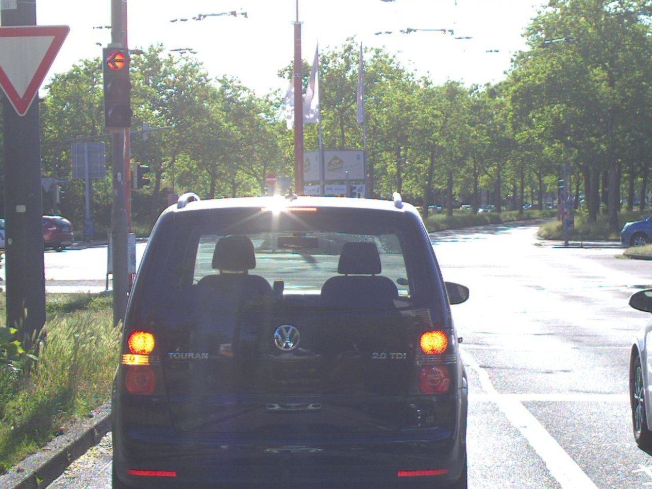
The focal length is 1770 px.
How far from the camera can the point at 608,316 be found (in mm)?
28498

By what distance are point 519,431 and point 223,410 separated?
5.18 metres

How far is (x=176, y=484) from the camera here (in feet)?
26.3

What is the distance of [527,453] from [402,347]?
372cm

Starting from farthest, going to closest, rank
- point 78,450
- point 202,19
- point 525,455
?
point 202,19, point 525,455, point 78,450

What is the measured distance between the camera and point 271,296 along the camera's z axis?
9.82 metres

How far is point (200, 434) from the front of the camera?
26.2ft

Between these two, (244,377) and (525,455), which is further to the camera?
(525,455)

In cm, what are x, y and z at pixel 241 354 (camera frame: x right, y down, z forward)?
(-38, 49, 798)

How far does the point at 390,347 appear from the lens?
800 cm

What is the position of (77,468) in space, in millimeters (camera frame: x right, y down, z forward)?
(-1480, 1327, 10547)

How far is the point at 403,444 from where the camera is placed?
7929mm

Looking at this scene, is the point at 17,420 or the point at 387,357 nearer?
the point at 387,357

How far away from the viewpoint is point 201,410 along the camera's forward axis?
8089mm

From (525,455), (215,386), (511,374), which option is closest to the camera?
(215,386)

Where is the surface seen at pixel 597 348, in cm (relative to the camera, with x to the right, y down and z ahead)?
(322, 122, 2098)

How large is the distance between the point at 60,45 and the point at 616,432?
5.49 meters

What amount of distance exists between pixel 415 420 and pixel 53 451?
11.1ft

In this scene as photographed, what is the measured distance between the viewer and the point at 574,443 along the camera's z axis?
12.0m

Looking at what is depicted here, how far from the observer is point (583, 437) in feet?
40.6

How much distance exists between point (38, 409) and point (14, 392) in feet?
1.06

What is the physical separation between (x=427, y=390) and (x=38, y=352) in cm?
566

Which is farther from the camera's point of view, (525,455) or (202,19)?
(202,19)
